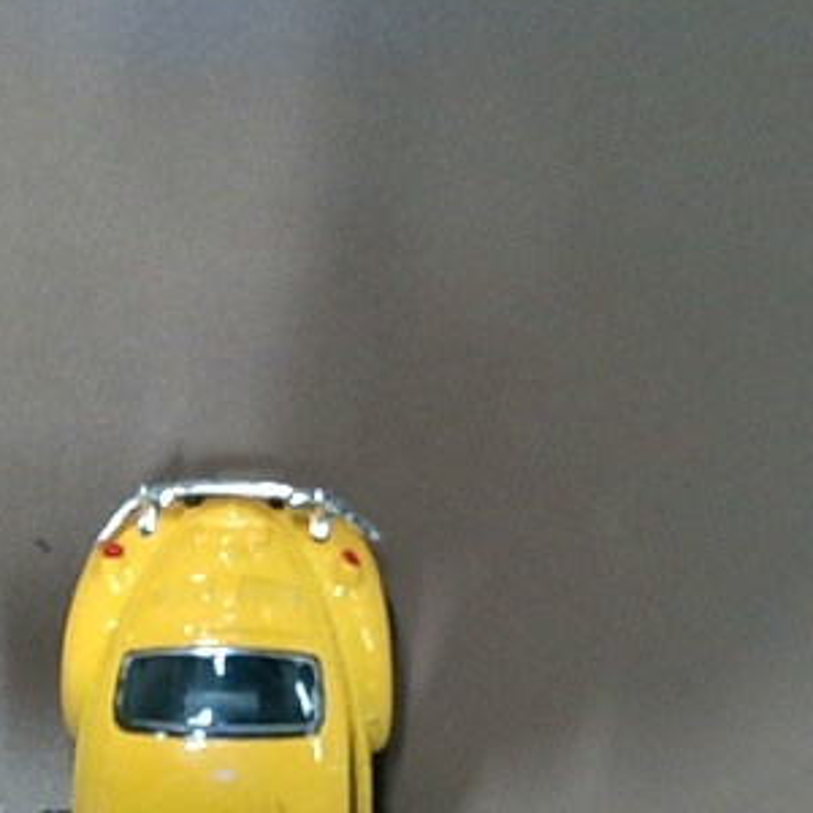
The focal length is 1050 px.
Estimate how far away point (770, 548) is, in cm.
15.7
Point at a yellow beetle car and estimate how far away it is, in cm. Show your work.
Position in the image: (228, 676)
Edge pixels: (74, 808), (372, 808)
Size in pixels = 372 − 74 = 298 px
True size ≈ 3.8 cm
Distance from the camera = focal length × true size ÷ size in pixels = 1050 × 3.8 ÷ 298 = 13.4 cm
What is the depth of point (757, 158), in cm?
14.9
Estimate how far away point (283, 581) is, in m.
0.136
